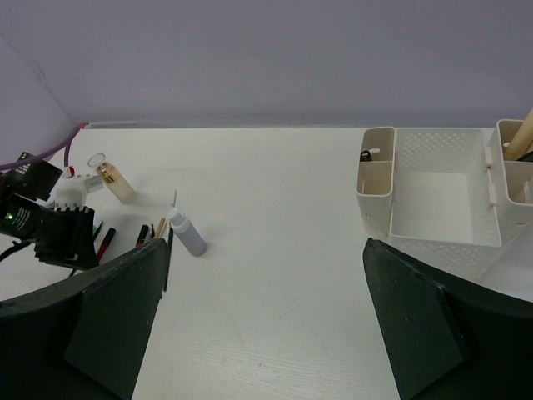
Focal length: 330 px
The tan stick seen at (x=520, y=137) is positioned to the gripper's right.
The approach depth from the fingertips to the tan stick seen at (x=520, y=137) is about 24 centimetres.
